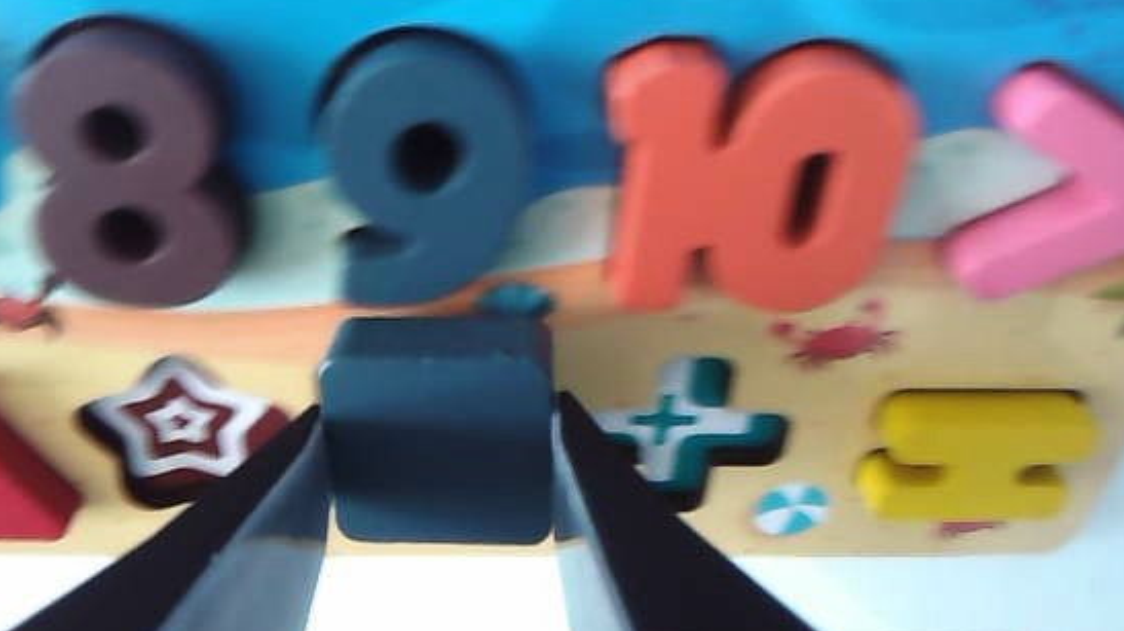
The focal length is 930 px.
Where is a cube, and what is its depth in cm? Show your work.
Pixel: (438, 426)
Edge pixels: (436, 317), (436, 541)
Size in the image = 541 − 317 = 224 px
Real size ≈ 3.3 cm
Distance = focal length × real size / size in the image = 930 × 3.3 / 224 = 13.7 cm
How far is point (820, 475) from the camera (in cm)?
16.4
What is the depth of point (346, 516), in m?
0.134
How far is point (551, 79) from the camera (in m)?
0.123
